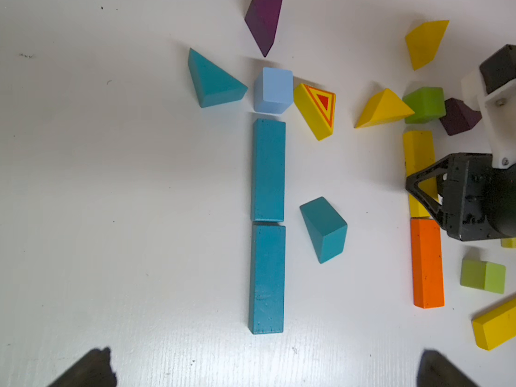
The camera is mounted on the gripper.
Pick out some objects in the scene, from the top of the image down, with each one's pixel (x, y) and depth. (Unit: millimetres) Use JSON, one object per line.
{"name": "yellow triangular block", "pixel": [423, 42], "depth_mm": 350}
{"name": "teal plastic object", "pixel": [213, 86], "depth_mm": 265}
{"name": "light blue cube", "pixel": [273, 89], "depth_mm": 281}
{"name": "green cube", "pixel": [427, 103], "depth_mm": 336}
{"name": "yellow triangular block", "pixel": [386, 107], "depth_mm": 322}
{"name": "yellow rectangular block", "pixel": [317, 107], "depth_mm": 296}
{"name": "teal rectangular block", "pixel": [268, 186], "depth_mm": 287}
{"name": "teal plastic object", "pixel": [327, 229], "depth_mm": 291}
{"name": "orange rectangular block", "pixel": [427, 261], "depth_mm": 337}
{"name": "green cube", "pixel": [485, 276], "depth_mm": 341}
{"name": "teal rectangular block", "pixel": [266, 310], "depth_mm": 276}

